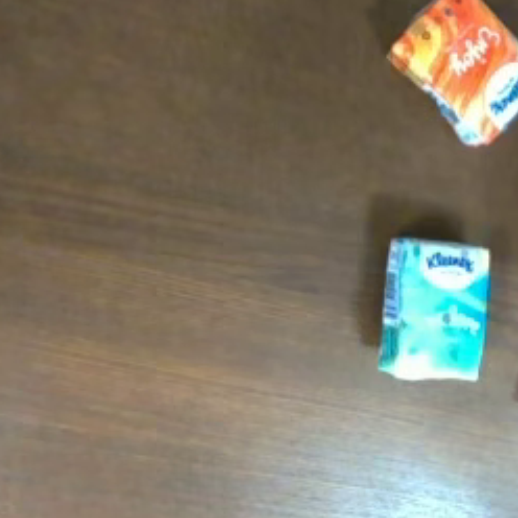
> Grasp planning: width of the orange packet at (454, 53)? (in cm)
around 5.1 cm
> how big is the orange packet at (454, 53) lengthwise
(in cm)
around 7.4 cm
